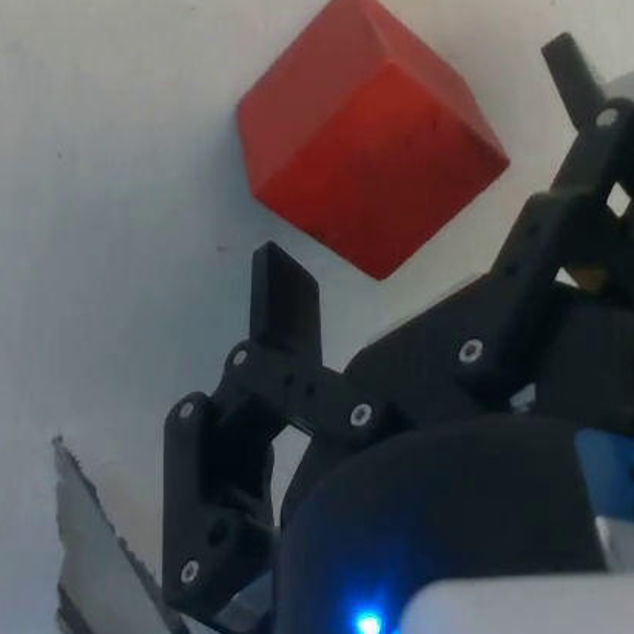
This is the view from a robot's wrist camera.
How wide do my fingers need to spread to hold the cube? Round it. A grasp on the cube requires a jaw opening of about 0.07 m.
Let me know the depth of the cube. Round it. The depth at the cube is 0.23 m.
